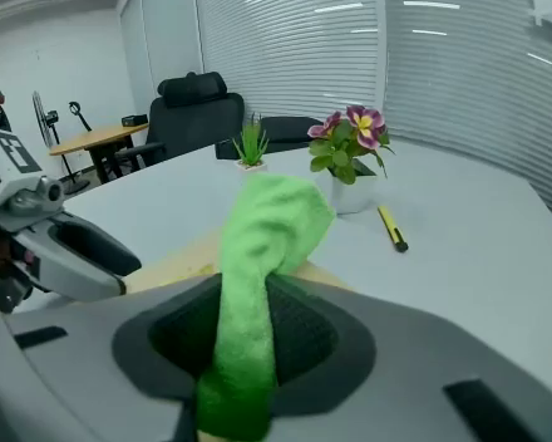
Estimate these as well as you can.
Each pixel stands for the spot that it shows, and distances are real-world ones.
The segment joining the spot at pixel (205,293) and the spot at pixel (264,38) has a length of 41 in.
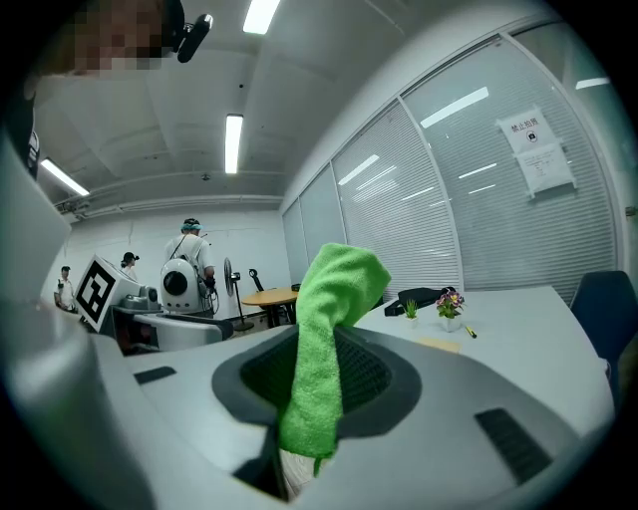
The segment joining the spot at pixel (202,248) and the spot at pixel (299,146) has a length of 95 in.
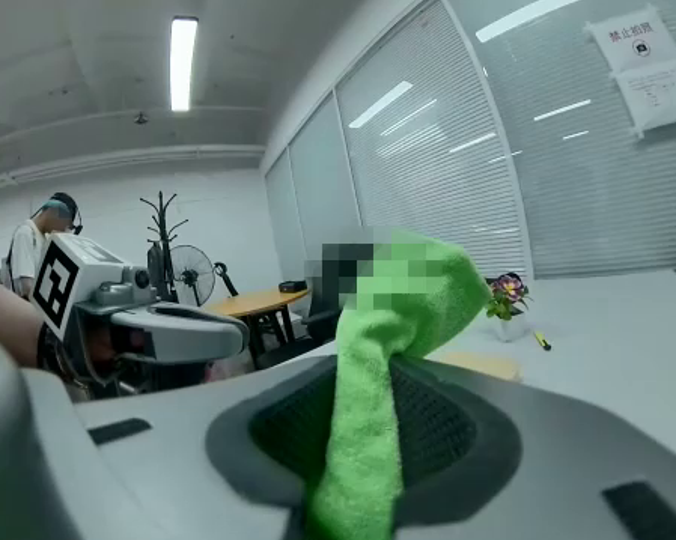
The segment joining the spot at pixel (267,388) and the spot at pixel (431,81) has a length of 56 in.
